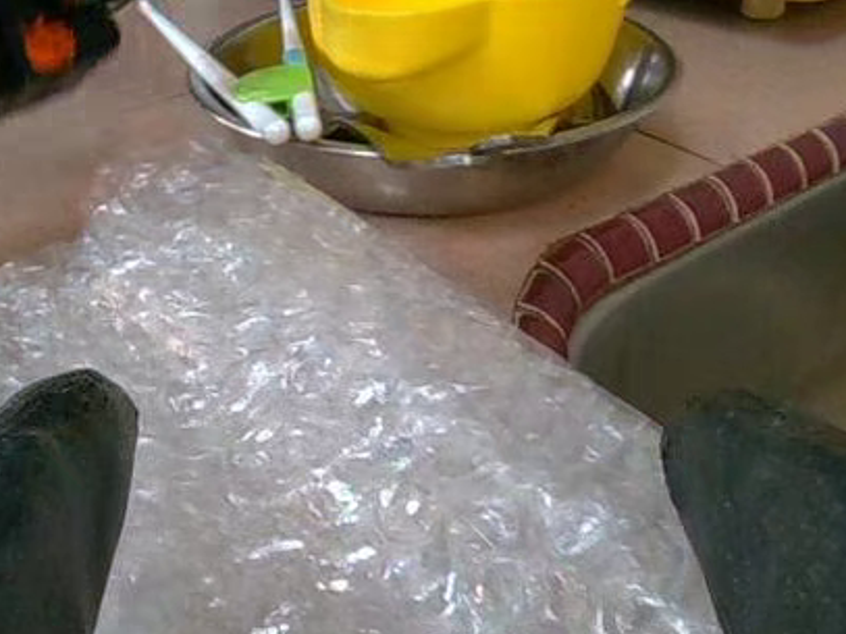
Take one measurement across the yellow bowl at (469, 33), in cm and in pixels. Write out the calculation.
Actual size ≈ 9.4 cm
Opposite edges: (315, 53), (623, 14)
Size in pixels = sqrt((623 - 315)^2 + (53 - 14)^2) = 310 px
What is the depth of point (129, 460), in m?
0.097
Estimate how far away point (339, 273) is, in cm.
15.8
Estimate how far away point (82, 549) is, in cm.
7.9
